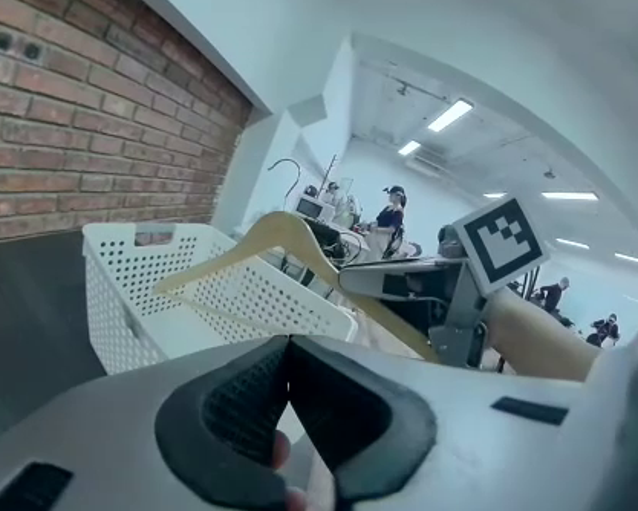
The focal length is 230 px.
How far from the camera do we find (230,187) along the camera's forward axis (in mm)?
1239

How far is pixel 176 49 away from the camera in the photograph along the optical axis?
1.565 ft

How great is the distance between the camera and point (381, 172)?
17.167 feet

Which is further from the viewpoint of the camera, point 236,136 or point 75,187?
point 236,136

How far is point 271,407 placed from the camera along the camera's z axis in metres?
0.096

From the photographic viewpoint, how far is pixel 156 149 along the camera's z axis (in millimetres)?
644

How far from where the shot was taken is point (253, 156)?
1189 mm

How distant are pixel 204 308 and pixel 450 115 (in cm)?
390.2

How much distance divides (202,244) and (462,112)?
3.624 meters

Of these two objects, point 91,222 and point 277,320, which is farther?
point 91,222

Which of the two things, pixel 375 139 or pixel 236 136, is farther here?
pixel 375 139

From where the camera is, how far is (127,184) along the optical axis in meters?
0.594

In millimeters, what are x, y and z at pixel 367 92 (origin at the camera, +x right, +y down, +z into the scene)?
(942, -2813, 3460)

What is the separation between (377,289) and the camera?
0.751 feet

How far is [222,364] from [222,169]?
1288 millimetres

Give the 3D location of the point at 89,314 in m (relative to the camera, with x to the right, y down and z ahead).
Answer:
(-0.335, 0.103, 0.248)

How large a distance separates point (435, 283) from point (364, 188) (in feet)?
17.870

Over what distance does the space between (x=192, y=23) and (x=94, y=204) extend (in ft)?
1.989

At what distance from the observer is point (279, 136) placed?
1211 millimetres

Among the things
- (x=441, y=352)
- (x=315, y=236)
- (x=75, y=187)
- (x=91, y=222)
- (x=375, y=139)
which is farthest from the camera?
(x=375, y=139)

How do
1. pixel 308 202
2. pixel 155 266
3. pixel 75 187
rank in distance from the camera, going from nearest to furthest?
pixel 155 266, pixel 75 187, pixel 308 202

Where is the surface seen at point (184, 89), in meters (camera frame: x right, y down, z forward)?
(-0.475, -0.593, 0.612)

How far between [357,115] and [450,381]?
561.1 cm
